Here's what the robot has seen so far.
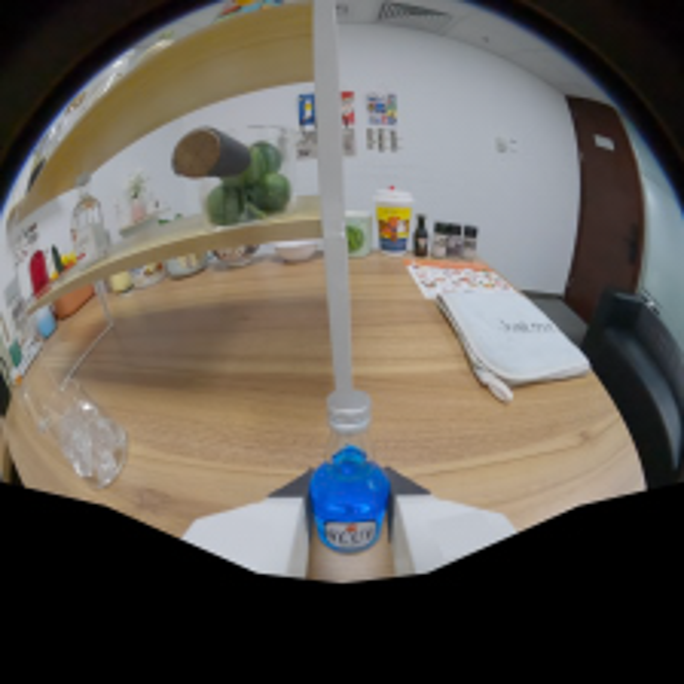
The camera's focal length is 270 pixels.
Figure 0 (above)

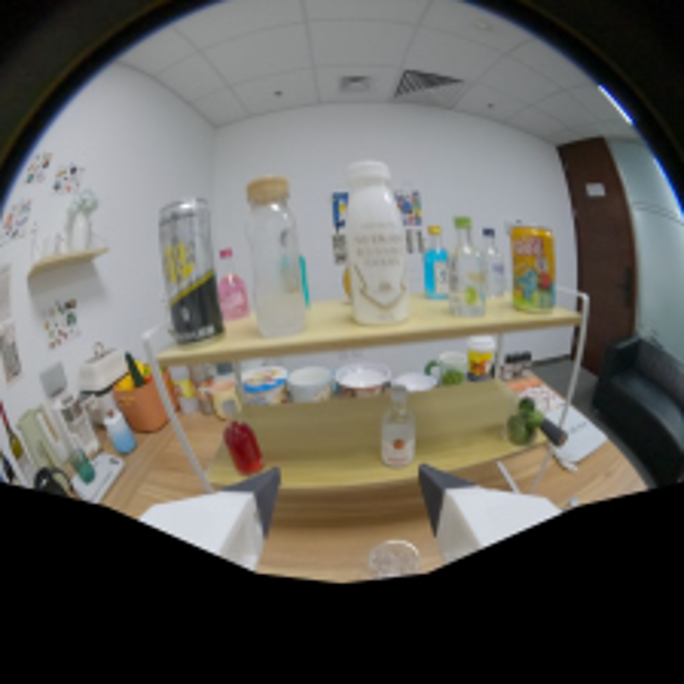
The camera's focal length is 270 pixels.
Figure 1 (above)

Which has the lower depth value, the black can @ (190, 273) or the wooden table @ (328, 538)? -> Pretty sure it's the black can.
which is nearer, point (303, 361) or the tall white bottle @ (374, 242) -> The tall white bottle @ (374, 242), by the look of it.
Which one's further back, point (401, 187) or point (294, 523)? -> Point (401, 187), by depth.
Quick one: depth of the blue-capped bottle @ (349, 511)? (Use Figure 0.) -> I'd estimate 3.5 in.
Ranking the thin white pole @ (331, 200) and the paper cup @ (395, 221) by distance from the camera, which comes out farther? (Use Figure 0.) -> It's the paper cup.
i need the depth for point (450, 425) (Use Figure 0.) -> About 8.1 in.
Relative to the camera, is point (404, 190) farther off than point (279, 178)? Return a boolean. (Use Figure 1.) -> True
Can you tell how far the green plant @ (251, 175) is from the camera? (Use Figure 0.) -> I'd estimate 4.3 in.
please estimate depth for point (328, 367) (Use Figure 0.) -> About 10.8 in.
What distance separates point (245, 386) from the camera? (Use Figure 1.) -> 25.6 in from the camera.
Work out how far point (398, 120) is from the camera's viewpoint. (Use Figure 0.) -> Roughly 51.6 in from the viewpoint.
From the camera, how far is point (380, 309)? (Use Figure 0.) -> Roughly 14.6 in from the viewpoint.
